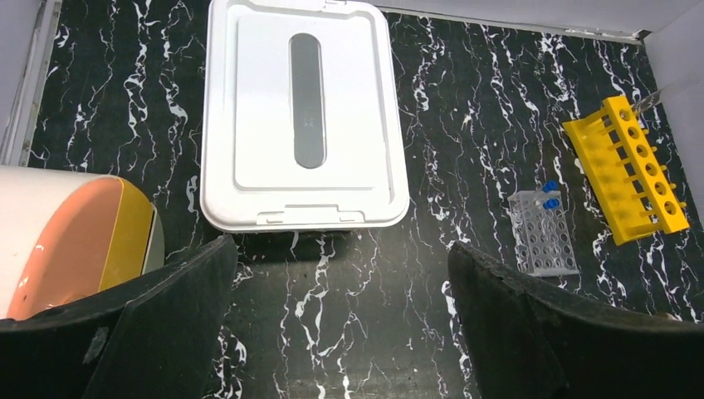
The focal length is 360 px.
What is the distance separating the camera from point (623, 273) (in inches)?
23.51

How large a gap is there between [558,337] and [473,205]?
20.81 inches

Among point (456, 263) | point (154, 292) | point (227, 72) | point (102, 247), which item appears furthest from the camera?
point (227, 72)

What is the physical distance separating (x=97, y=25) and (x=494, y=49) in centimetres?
67.9

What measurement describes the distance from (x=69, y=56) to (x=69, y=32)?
0.04 metres

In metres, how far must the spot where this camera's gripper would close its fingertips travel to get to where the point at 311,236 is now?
0.36

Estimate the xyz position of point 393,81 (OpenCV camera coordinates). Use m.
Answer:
(0.057, -0.145, 0.430)

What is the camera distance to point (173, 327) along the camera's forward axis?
97 millimetres

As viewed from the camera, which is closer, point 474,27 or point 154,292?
point 154,292

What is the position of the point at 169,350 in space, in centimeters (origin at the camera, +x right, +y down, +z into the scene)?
(-4.7, 3.9, 9.5)

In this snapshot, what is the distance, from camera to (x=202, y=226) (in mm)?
483

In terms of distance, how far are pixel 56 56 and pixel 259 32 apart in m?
0.34

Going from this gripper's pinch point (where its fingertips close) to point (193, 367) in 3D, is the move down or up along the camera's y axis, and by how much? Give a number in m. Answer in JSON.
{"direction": "down", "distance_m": 0.033}

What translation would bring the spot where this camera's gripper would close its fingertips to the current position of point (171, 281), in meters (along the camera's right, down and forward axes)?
(-0.045, 0.003, -0.053)

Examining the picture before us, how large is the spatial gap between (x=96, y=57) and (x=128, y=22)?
7.8 cm

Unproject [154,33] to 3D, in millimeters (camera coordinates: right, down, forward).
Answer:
(-299, -265, 556)

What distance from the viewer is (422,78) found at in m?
0.63

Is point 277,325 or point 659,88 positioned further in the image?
point 659,88

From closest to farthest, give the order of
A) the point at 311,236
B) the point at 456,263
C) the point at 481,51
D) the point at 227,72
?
the point at 456,263, the point at 227,72, the point at 311,236, the point at 481,51

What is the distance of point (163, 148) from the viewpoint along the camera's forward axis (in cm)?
50.3

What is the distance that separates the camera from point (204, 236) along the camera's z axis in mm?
481

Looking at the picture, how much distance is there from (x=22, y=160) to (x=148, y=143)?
150 mm

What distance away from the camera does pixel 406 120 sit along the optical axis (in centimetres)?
59.6

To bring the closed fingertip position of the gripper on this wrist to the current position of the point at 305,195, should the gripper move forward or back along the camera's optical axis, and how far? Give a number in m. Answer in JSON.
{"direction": "forward", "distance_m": 0.214}

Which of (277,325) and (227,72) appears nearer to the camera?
(227,72)

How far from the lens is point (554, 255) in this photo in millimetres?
578

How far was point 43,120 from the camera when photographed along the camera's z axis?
1.585 feet
